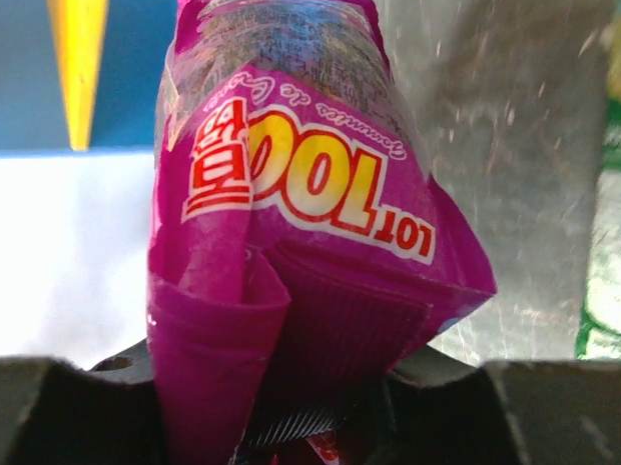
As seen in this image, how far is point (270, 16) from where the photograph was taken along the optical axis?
88mm

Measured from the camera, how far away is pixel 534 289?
190mm

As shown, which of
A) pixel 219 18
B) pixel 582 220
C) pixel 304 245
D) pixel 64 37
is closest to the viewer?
pixel 304 245

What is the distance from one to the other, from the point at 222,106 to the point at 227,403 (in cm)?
4.6

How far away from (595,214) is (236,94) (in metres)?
0.154

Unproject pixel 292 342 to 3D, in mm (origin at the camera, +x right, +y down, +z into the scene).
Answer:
(-3, 18, 69)

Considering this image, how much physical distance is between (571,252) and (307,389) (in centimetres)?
14.4

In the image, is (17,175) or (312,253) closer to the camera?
(312,253)

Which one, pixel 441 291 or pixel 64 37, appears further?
pixel 64 37

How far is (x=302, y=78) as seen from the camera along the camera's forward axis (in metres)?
0.075

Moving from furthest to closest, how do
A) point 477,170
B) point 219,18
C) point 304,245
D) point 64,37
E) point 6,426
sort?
point 64,37
point 477,170
point 219,18
point 304,245
point 6,426

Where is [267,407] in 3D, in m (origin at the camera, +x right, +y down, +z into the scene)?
(-0.008, 0.031, 0.077)

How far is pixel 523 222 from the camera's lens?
0.191 meters

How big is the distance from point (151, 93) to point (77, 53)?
6.05 inches

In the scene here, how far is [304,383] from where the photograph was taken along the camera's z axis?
0.076 meters

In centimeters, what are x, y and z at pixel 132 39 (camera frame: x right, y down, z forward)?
(-18.7, -20.3, 44.2)

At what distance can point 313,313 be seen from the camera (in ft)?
0.220

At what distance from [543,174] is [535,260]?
0.036 m

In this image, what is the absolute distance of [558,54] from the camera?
0.170 m

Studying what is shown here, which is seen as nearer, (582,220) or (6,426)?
(6,426)

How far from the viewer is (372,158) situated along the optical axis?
0.243 ft

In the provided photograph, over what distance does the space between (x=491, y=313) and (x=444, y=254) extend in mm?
150

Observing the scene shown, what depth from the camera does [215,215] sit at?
0.060 meters
